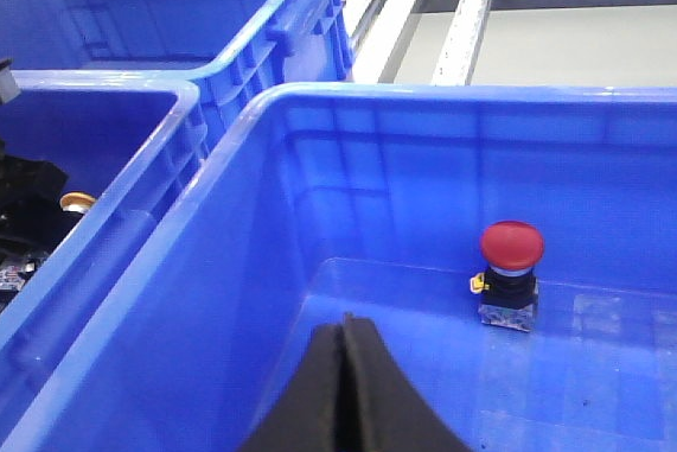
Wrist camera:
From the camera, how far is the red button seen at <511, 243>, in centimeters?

34.6 centimeters

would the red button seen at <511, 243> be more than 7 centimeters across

nope

